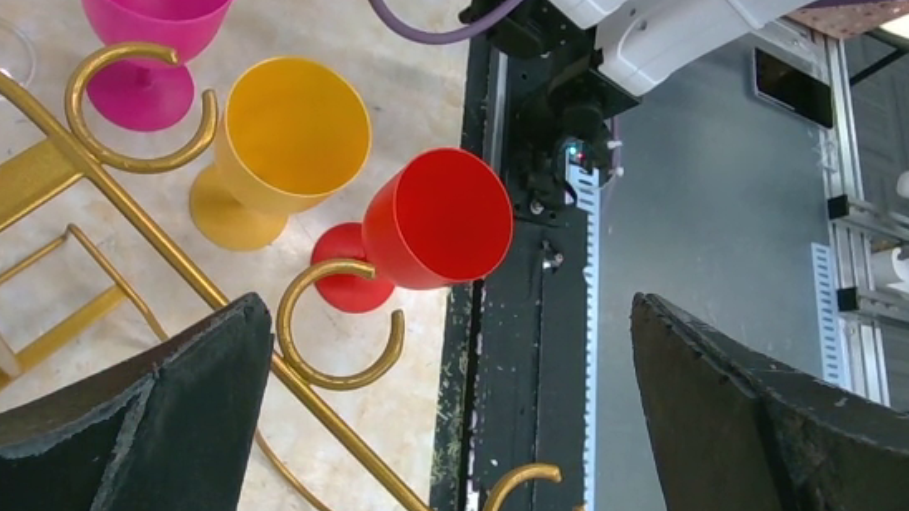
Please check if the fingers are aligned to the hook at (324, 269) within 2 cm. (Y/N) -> N
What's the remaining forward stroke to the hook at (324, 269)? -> 2.1 cm
